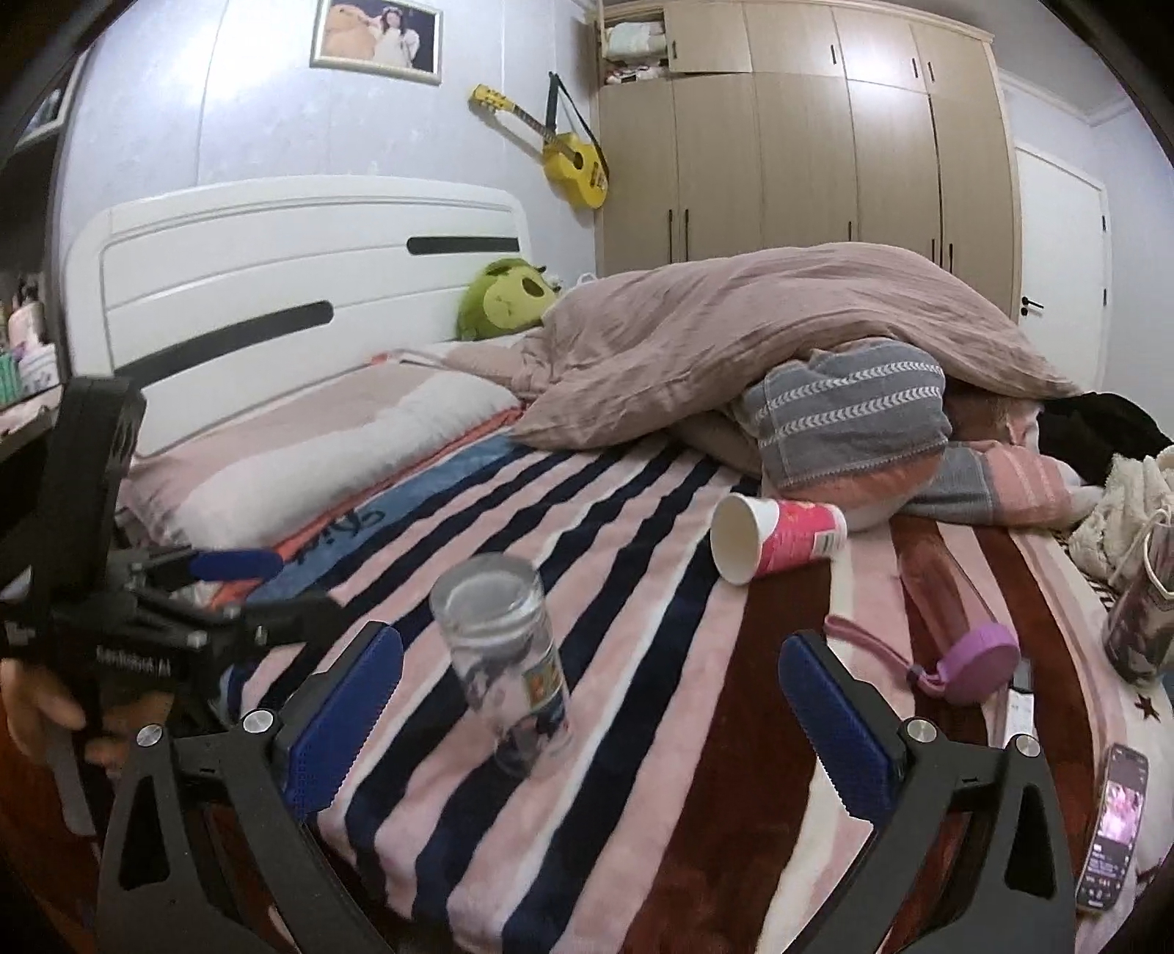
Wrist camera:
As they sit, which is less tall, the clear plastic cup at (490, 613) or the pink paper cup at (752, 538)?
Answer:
The pink paper cup
